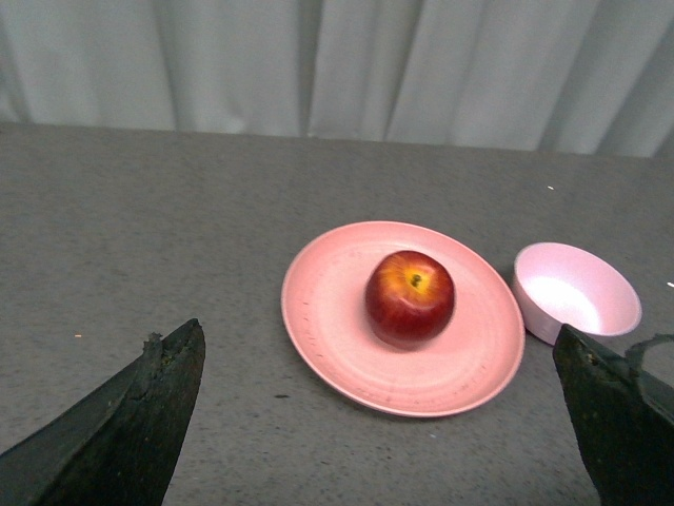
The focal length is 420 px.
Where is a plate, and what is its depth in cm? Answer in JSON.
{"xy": [443, 378], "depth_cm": 36.7}
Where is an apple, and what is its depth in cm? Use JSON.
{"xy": [411, 287], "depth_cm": 34.5}
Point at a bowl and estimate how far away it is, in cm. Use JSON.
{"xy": [562, 284], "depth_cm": 46.3}
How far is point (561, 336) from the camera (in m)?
0.096
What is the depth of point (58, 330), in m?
0.368
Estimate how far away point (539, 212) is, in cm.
58.1
